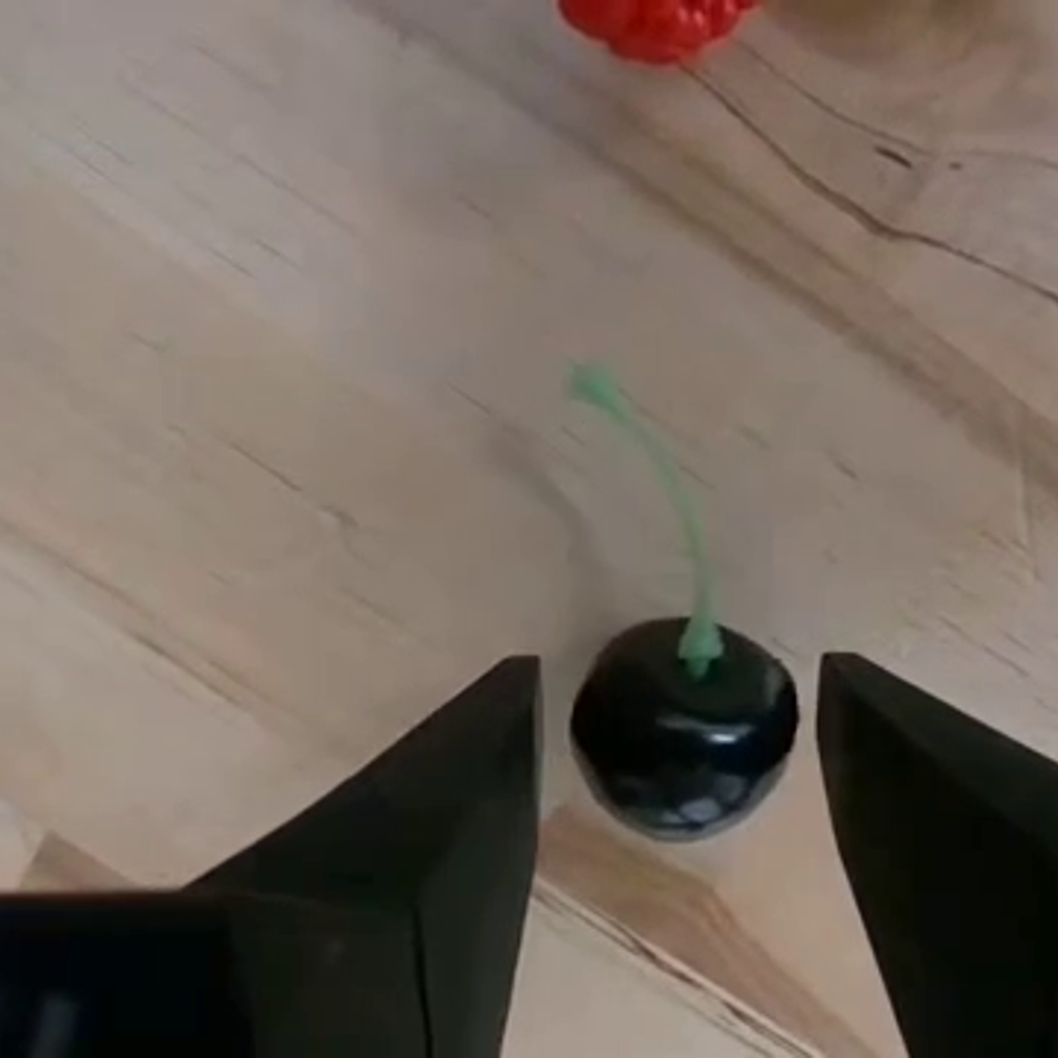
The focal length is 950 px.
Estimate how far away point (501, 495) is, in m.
0.12
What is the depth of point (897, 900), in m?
0.08
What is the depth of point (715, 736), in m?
0.10
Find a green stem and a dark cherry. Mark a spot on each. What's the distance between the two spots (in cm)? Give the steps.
Green stem: at (703, 639), depth ≈ 10.7 cm
Dark cherry: at (680, 733), depth ≈ 10.2 cm
Difference in the image plane ≈ 1.0 cm
Depth difference = 10.7 - 10.2 = 0.5 cm
Distance = sqrt(difference in the image plane^2 + depth difference^2) = sqrt(1.0^2 + 0.5^2) = 1.1 cm
